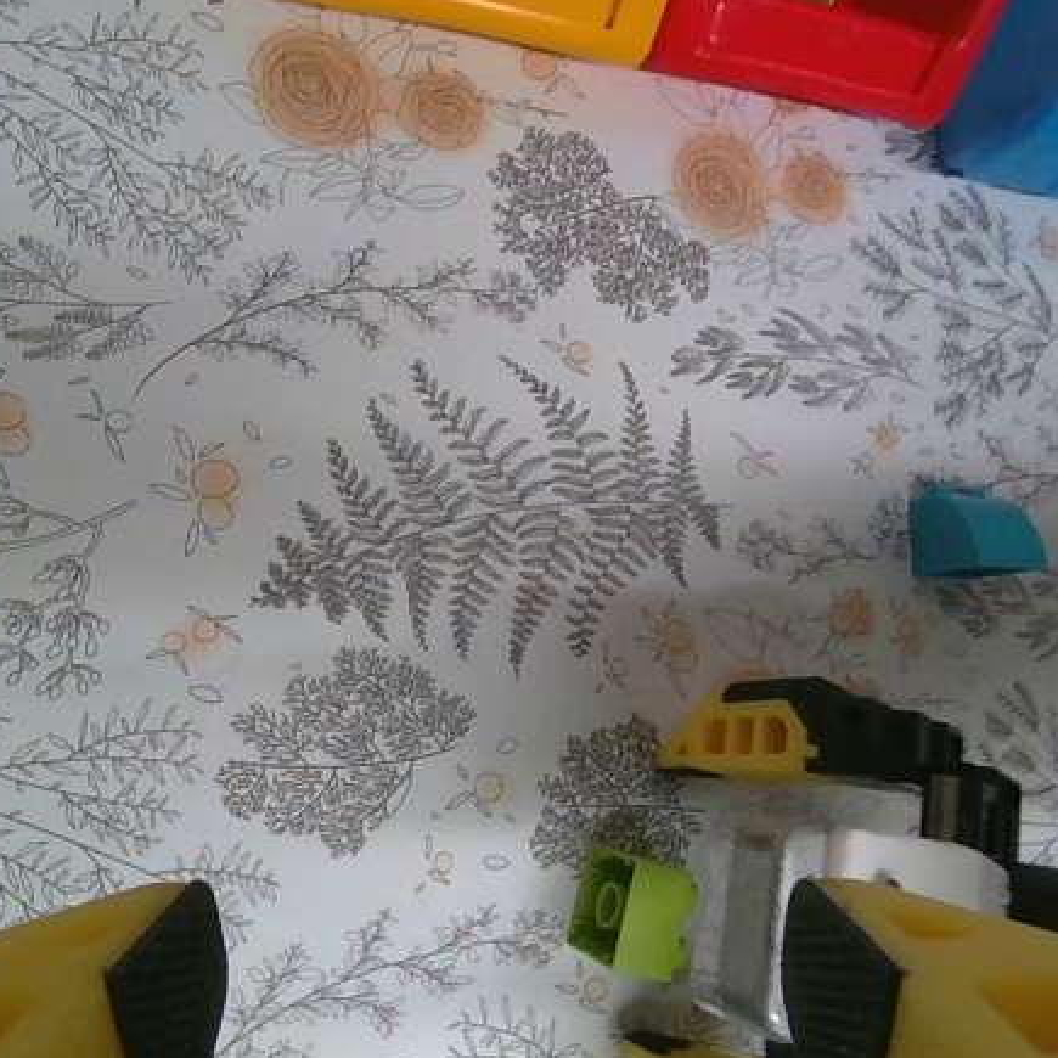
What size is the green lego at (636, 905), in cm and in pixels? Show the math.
Physical size ≈ 3.2 cm
Opposite edges: (620, 971), (648, 858)
Size in pixels = √((648 − 620)² + (971 − 858)²) = 116 px
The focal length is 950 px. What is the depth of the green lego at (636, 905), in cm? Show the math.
Distance from the camera = focal length × physical size / size in pixels = 950 × 3.2 / 116 = 26.2 cm
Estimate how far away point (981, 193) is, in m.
0.386
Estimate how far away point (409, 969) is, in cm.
27.4
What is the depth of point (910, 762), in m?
0.251
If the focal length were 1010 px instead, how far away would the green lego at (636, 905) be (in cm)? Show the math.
Distance from the camera = focal length × physical size / size in pixels = 1010 × 3.2 / 116 = 27.9 cm
